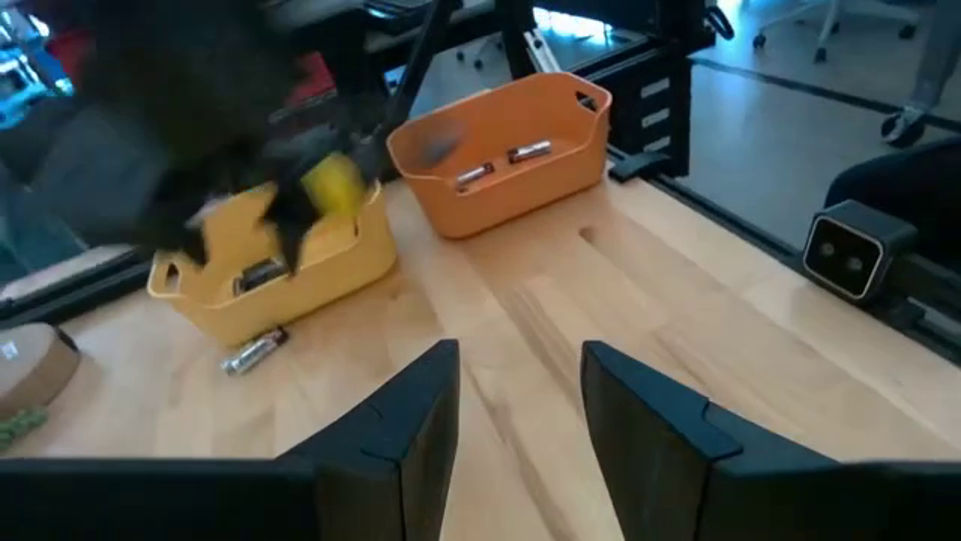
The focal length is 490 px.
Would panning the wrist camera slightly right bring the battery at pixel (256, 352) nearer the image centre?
No.
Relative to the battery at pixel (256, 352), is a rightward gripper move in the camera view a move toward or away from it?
Away from.
